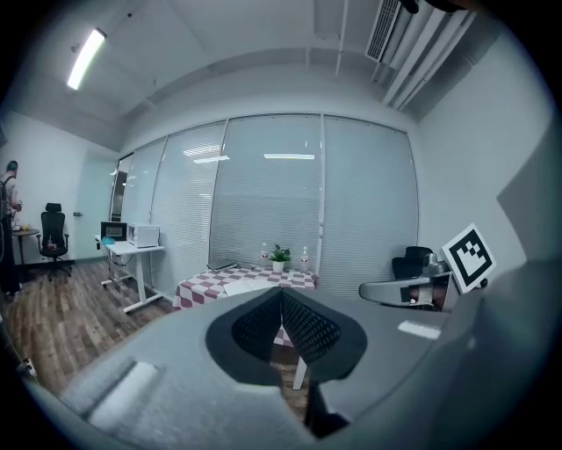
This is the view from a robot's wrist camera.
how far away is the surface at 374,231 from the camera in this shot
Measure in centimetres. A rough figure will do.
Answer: 111 cm
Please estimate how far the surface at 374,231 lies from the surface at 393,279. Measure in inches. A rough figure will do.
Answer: 22 in
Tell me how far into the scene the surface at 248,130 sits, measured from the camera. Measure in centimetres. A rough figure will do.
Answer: 130 cm
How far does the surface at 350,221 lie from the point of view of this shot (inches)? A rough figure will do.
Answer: 45 in
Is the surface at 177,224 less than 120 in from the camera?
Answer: yes
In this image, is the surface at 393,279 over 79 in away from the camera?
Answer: no
